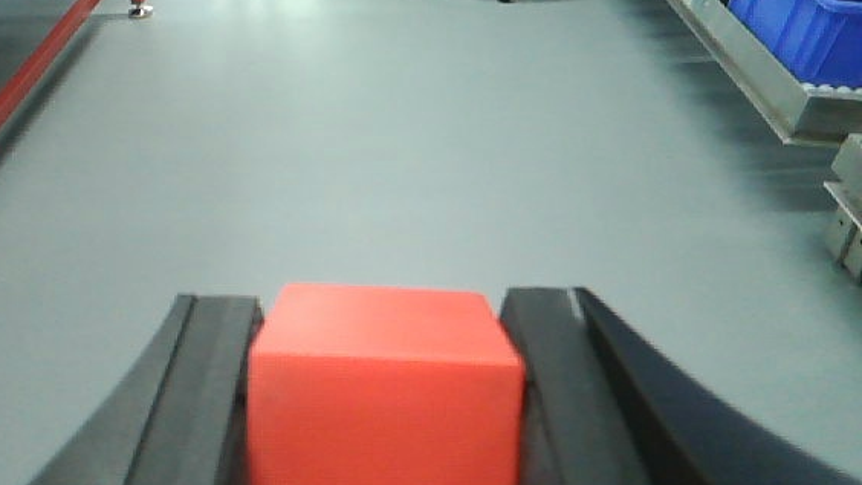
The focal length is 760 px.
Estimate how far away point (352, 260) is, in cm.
152.6
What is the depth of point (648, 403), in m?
0.085
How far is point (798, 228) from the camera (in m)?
1.557
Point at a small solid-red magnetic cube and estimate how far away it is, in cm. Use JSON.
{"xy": [384, 390], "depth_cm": 9.3}
